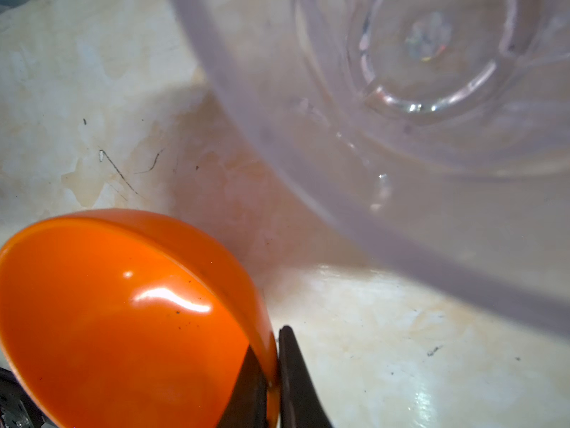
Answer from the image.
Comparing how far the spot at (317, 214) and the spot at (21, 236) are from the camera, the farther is the spot at (317, 214).
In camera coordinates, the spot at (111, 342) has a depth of 119 millimeters.
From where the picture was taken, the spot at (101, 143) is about 143 millimeters away.
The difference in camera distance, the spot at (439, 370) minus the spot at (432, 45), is 39 millimeters.
